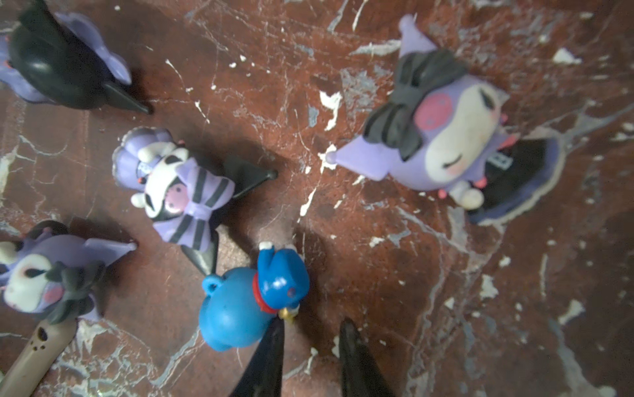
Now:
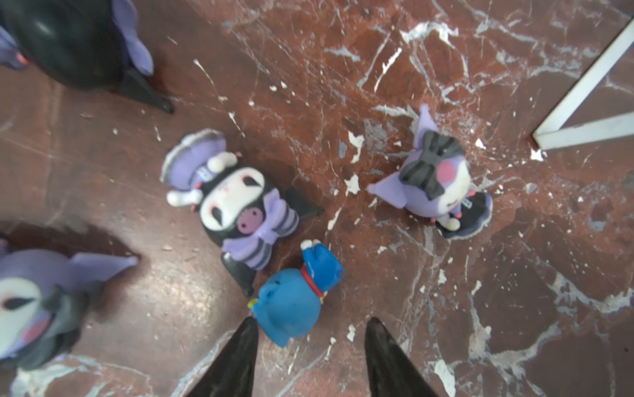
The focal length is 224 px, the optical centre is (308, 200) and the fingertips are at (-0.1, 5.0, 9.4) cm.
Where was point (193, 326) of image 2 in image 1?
[180, 310]
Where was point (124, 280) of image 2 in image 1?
[133, 262]
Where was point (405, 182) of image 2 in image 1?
[368, 139]
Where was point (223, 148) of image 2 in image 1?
[163, 139]
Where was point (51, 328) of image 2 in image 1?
[64, 295]
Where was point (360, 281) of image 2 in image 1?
[346, 282]
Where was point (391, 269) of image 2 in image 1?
[392, 269]
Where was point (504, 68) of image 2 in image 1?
out of view
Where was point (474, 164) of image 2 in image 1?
[552, 96]
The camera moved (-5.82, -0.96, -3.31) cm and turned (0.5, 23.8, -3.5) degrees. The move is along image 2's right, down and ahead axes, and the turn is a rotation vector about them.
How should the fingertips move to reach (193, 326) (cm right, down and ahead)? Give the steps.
Match in image 1: (180, 310)
Lens distortion: small
Corrected for the turn = (180, 310) rotated by (-0.5, -23.8, 3.5) degrees = (-9, 350)
Shift in x = -9 - 193 = -202 px
Pixels from centre = -9 - 308 = -317 px
Depth = (focal length * move right - pixels from centre * move ahead) / shift = (224 * (-5.82) - (-317) * (-3.31)) / (-202) = (-1303.68 - 1049.27) / (-202) = -2352.95 / (-202) = 11.6 cm
Right of the camera: about -6.0 cm
Down from the camera: about 6.1 cm
From the fingertips = (right, down, depth) - fingertips = (-6.0, 6.1, 11.6) - (-0.1, 5.0, 9.4) = (-5.9, 1.1, 2.2) cm
Is that point where the fingertips would close? no
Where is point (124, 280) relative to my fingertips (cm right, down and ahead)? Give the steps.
Match in image 1: (133, 262)
Lens distortion: small
Corrected for the turn = (133, 262) rotated by (-0.5, -23.8, 3.5) degrees = (-119, 285)
Shift in x = -119 - 124 = -243 px
Pixels from centre = -119 - 308 = -427 px
Depth = (focal length * move right - pixels from centre * move ahead) / shift = (224 * (-5.82) - (-427) * (-3.31)) / (-243) = (-1303.68 - 1413.37) / (-243) = -2717.05 / (-243) = 11.2 cm
Right of the camera: about -9.2 cm
Down from the camera: about 3.7 cm
From the fingertips = (right, down, depth) - fingertips = (-9.2, 3.7, 11.2) - (-0.1, 5.0, 9.4) = (-9.1, -1.3, 1.8) cm
Is that point where the fingertips would close? no
